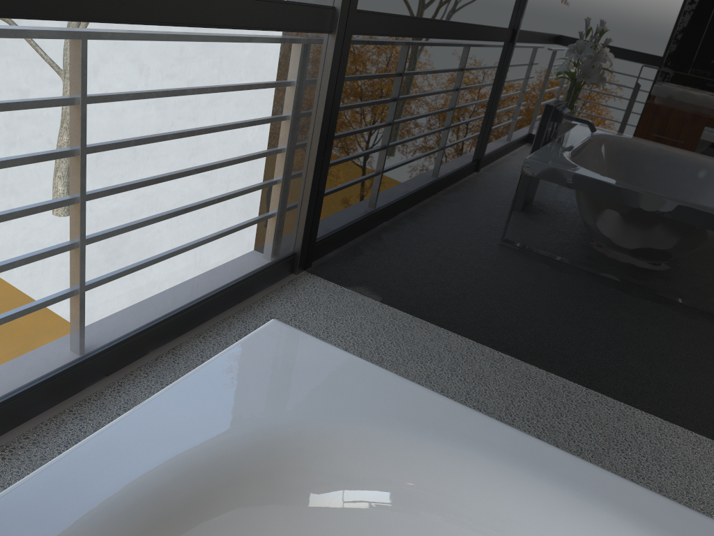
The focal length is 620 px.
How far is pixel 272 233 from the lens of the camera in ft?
19.4

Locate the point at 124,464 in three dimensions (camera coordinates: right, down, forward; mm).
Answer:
(-330, 287, 878)

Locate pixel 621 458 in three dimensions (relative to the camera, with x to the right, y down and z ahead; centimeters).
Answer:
(83, 61, 193)

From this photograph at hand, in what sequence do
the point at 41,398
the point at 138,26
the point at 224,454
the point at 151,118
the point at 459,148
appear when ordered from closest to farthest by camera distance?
the point at 224,454, the point at 41,398, the point at 459,148, the point at 138,26, the point at 151,118

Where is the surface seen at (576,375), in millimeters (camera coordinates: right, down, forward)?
(808, 420, 2278)

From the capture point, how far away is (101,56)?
9.45ft

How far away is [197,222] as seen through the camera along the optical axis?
3.54 meters

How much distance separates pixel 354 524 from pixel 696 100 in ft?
5.29

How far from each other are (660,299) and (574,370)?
405 mm

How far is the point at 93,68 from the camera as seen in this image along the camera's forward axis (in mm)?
2841

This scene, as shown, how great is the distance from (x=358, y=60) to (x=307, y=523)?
69.8 inches

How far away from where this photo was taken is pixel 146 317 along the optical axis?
4.76 metres

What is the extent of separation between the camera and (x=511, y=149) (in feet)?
7.05

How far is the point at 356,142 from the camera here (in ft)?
7.93

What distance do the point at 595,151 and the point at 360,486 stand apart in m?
1.47

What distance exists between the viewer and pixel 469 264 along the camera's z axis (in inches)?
92.3

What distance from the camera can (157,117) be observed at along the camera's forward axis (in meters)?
3.19

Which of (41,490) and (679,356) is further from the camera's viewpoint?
(679,356)

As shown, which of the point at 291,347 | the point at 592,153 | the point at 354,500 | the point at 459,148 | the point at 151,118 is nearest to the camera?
the point at 354,500

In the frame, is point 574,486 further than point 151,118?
No

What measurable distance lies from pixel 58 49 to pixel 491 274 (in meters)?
2.09

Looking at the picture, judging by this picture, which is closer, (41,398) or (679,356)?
(41,398)

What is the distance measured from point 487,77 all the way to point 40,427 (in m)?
1.73
